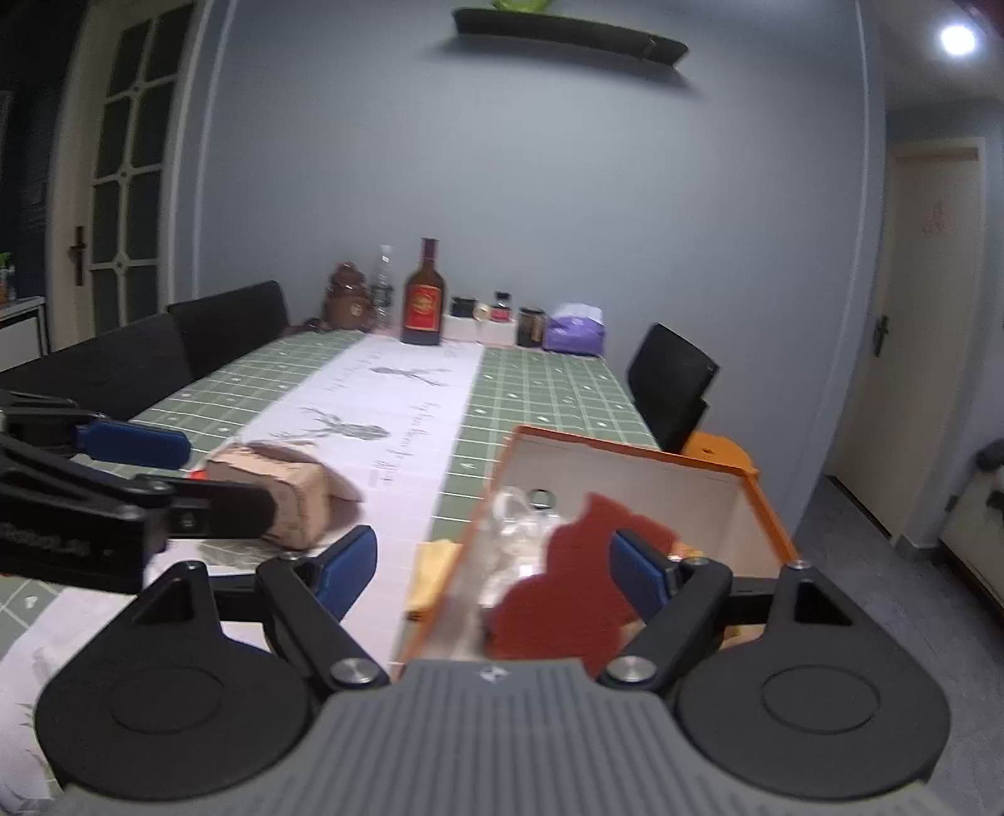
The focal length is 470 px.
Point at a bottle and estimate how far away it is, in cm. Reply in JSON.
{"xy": [423, 290], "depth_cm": 106.0}
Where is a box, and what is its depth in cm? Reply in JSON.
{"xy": [716, 508], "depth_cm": 39.7}
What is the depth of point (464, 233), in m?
1.172
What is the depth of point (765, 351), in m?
1.240
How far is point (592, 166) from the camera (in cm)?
108.8
